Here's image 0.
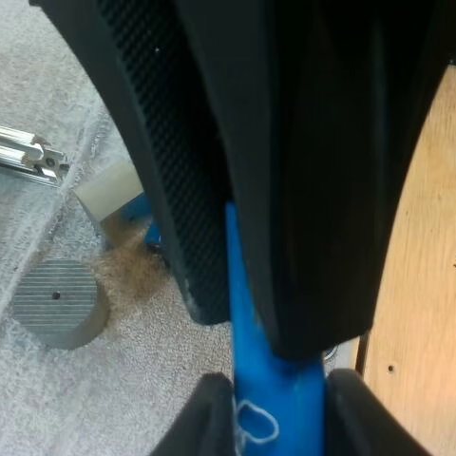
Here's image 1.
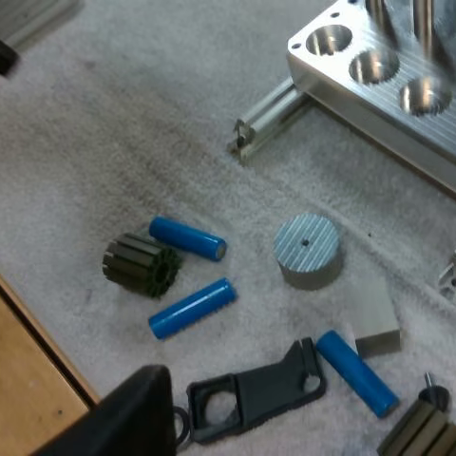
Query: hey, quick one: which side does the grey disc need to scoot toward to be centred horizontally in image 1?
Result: left
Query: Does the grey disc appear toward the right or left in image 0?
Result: left
